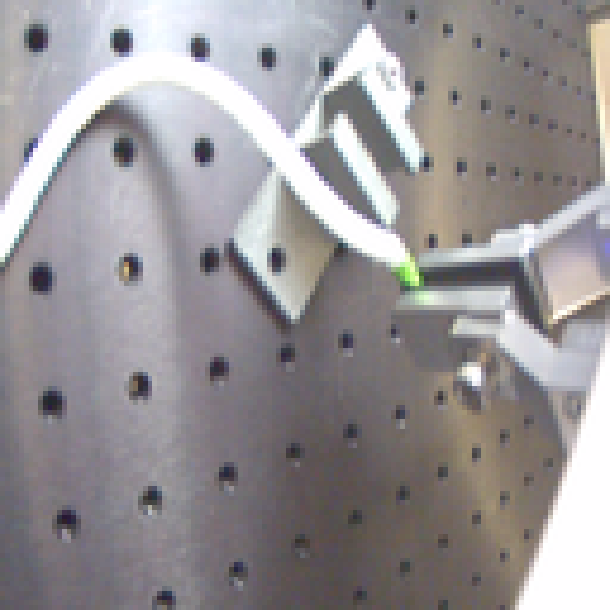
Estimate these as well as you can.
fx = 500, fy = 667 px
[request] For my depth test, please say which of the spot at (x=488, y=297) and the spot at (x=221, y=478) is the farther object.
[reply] The spot at (x=221, y=478)
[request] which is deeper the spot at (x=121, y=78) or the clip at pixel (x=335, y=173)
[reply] The clip at pixel (x=335, y=173)
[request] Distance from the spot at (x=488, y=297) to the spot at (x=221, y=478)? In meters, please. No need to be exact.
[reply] Roughly 0.09 m
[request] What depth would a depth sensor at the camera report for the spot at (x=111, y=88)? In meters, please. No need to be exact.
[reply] Roughly 0.12 m
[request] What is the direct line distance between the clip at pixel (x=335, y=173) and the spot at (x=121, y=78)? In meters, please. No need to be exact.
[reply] Roughly 0.06 m
